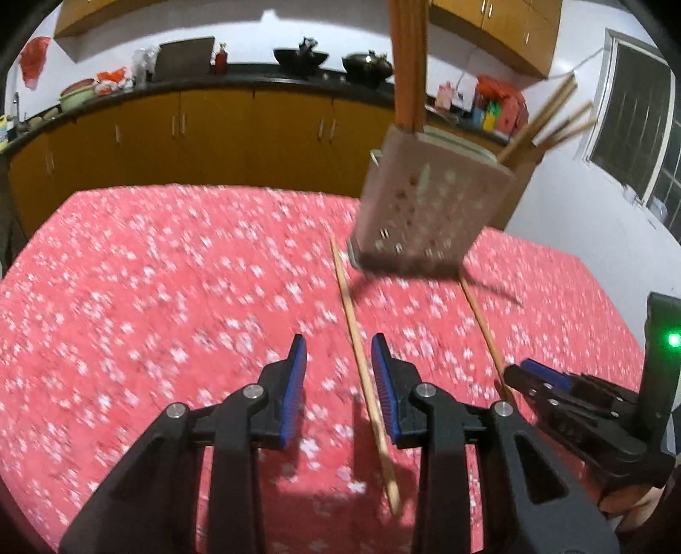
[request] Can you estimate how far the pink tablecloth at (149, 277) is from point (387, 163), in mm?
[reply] ~229 millimetres
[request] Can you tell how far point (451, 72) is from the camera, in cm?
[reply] ~136.4 centimetres
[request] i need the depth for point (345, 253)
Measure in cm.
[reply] ~27.6 centimetres
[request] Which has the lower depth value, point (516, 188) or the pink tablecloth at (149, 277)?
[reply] The pink tablecloth at (149, 277)
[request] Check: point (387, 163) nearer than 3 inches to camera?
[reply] No
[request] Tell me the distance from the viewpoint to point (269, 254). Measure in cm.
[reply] ~25.2 centimetres
